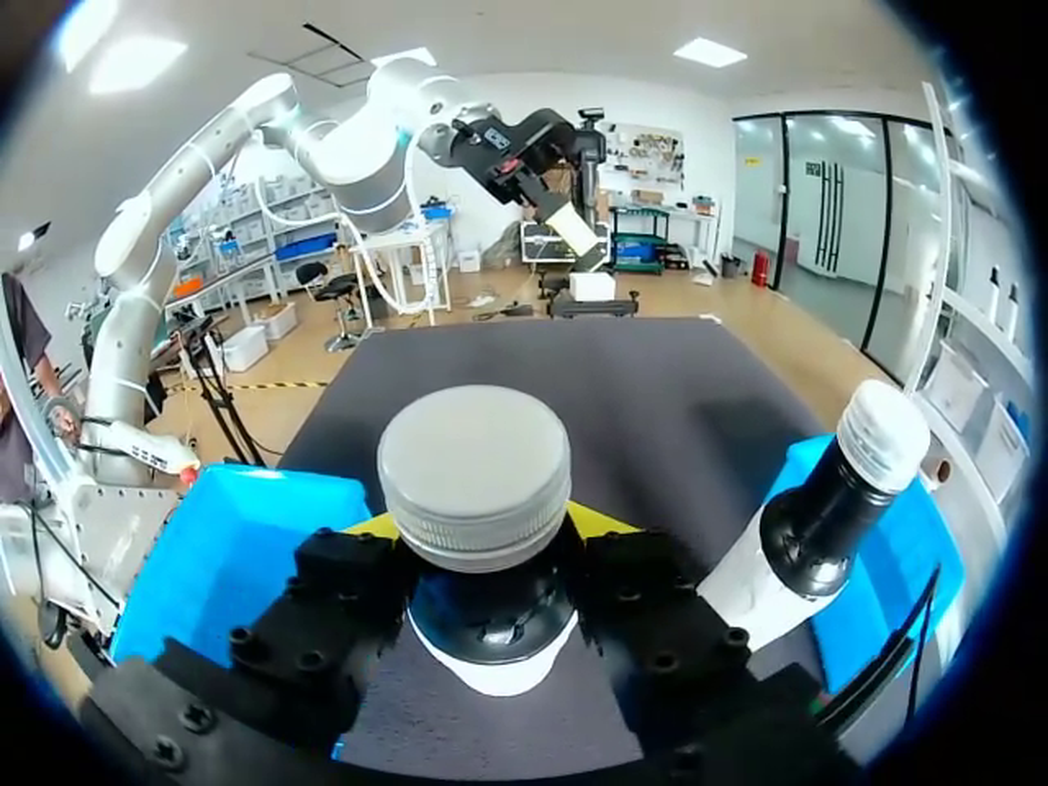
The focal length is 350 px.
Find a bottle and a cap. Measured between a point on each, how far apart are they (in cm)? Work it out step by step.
Bottle: at (755, 573), depth ≈ 9.8 cm
Cap: at (475, 457), depth ≈ 7.5 cm
Offset in the image plane ≈ 12.7 cm
Depth offset = 9.8 - 7.5 = 2.3 cm
Distance = √(offset in the image plane² + depth offset²) = √(12.7² + 2.3²) = 12.9 cm
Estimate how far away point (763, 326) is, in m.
2.301
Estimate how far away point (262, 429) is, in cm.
153.2
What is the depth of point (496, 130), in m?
0.269
